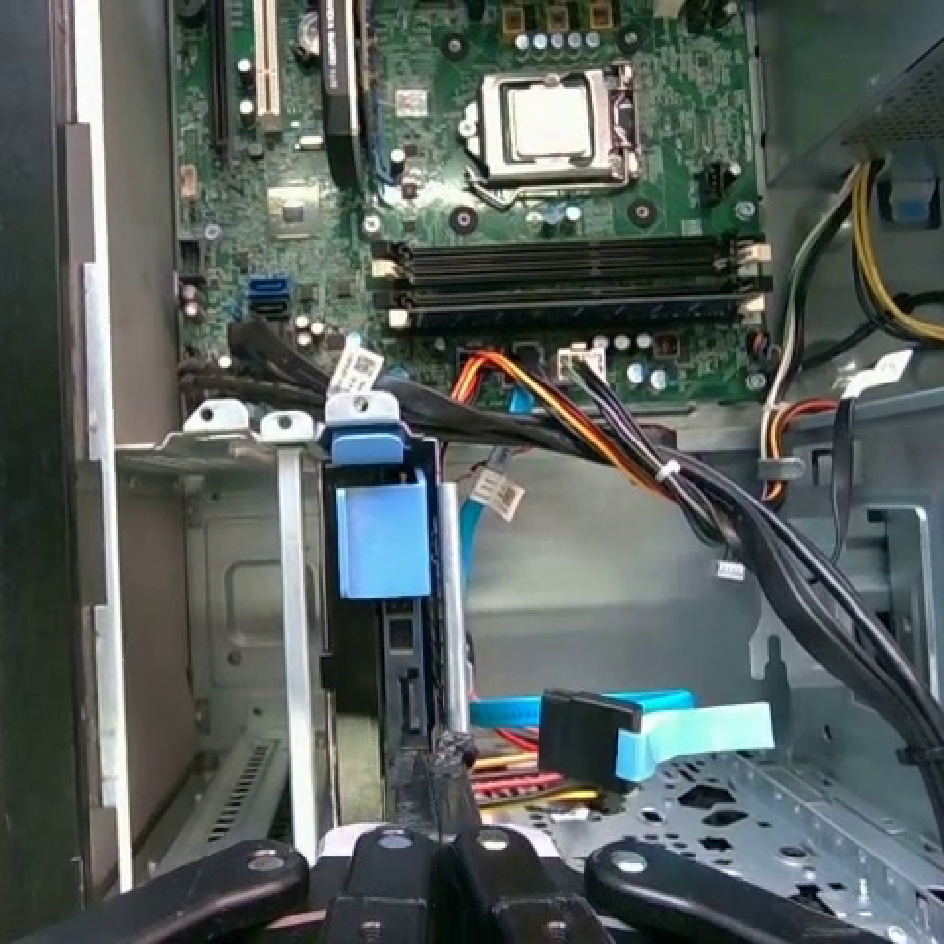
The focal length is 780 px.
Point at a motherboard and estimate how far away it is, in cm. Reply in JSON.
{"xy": [423, 181], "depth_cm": 32.6}
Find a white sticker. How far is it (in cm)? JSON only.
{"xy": [496, 490], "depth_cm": 28.8}
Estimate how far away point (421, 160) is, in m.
0.326
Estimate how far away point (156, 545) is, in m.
0.288
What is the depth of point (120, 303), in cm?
25.2
